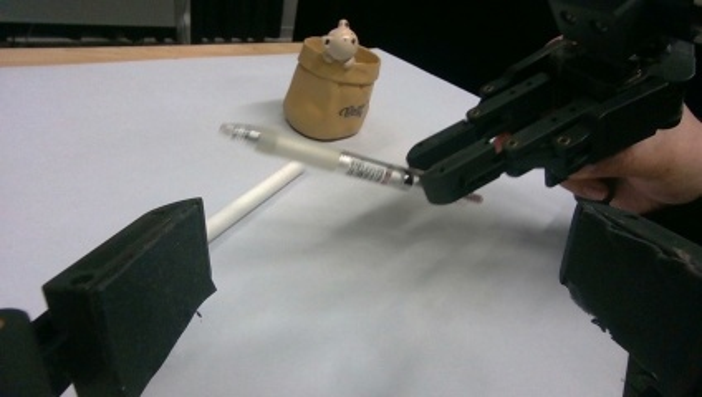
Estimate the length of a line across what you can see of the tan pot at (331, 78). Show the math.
Physical size ≈ 7.4 cm
Opposite edges: (296, 69), (371, 93)
Size in the image = √((371 - 296)² + (93 - 69)²) = 79 px
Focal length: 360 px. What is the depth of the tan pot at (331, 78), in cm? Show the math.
Distance from the camera = focal length × physical size / size in the image = 360 × 7.4 / 79 = 33.7 cm
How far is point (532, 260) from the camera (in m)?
0.282
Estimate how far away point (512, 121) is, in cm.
20.8
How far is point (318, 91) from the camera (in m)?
0.321
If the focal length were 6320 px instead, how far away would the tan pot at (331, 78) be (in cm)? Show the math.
Distance from the camera = focal length × physical size / size in the image = 6320 × 7.4 / 79 = 592.0 cm
